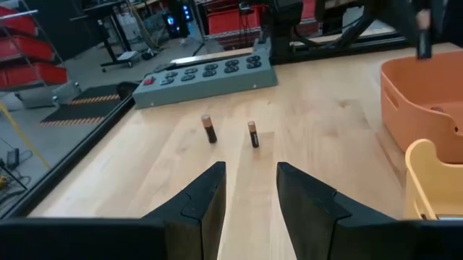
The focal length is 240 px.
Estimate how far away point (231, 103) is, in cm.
49.9
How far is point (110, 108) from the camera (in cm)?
289.5
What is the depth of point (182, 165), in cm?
36.8
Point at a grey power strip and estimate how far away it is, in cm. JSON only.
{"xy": [243, 73], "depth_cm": 51.4}
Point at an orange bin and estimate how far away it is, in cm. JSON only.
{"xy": [422, 89], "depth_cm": 34.2}
